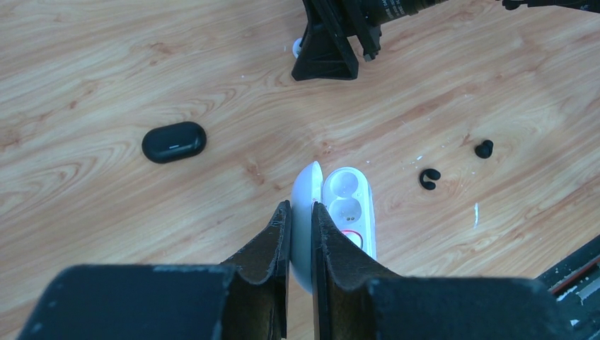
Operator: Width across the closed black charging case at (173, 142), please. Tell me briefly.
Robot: The closed black charging case at (173, 142): about 3.9 centimetres.
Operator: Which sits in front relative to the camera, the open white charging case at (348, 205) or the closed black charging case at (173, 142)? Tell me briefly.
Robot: the open white charging case
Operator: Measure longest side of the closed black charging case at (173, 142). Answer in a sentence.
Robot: It's 6.7 centimetres long.
